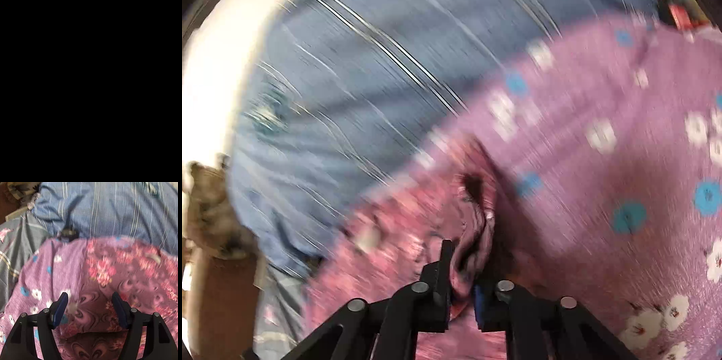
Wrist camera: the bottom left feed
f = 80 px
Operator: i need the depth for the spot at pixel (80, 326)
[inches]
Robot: Around 4.7in.
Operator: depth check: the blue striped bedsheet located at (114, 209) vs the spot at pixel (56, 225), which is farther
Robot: The spot at pixel (56, 225).
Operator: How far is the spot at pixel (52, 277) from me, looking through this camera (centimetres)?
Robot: Around 20.4cm.
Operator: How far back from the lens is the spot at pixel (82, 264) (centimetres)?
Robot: Around 22.2cm.
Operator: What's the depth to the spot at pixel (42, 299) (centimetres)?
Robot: Around 16.4cm.
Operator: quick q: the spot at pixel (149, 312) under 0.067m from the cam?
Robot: No.
